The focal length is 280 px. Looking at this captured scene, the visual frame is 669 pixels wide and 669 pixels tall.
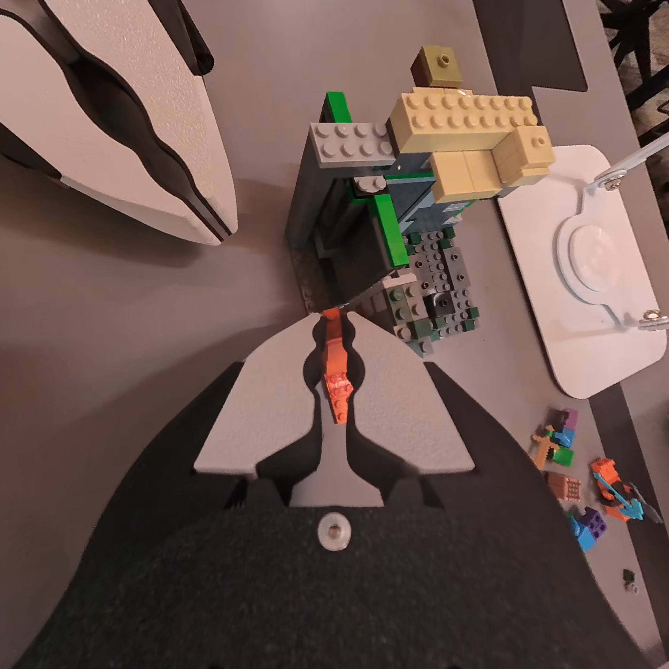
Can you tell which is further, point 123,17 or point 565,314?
point 565,314

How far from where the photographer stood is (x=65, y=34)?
0.09 metres

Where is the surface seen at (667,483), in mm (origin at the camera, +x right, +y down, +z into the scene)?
(311, 140, 262)

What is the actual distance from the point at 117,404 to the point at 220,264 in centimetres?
9.2

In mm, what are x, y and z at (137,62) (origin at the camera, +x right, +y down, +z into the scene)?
(-66, -91, 94)

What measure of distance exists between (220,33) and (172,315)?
19.3 centimetres

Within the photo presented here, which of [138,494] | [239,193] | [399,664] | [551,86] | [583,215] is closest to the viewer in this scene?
[399,664]

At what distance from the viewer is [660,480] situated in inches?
10.23

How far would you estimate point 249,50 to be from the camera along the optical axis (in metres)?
0.19

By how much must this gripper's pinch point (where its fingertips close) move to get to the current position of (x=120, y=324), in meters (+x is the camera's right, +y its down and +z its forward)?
(-0.114, 0.003, 0.006)

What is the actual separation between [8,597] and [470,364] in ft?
0.92

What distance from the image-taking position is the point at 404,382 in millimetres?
87

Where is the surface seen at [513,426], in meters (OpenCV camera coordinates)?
(0.139, 0.071, 0.218)

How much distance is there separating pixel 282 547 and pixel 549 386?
10.44 inches

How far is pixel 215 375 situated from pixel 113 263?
8.1 cm

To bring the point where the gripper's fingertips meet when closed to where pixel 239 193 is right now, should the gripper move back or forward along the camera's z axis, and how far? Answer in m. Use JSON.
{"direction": "forward", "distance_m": 0.034}

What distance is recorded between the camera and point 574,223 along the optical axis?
0.26m

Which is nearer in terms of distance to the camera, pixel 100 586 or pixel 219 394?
pixel 100 586

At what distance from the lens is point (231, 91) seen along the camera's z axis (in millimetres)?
185

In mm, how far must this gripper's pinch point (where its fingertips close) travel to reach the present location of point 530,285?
193

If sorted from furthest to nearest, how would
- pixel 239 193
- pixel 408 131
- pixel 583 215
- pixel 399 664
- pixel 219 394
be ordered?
1. pixel 583 215
2. pixel 239 193
3. pixel 408 131
4. pixel 219 394
5. pixel 399 664

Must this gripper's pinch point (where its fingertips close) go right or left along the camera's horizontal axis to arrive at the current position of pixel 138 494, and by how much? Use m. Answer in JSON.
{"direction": "left", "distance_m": 0.041}

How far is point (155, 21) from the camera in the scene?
3.61 inches

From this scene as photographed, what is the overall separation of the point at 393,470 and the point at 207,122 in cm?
13.7

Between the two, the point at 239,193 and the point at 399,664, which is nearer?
the point at 399,664

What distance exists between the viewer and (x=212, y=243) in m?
0.13

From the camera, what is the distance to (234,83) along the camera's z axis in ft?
0.61
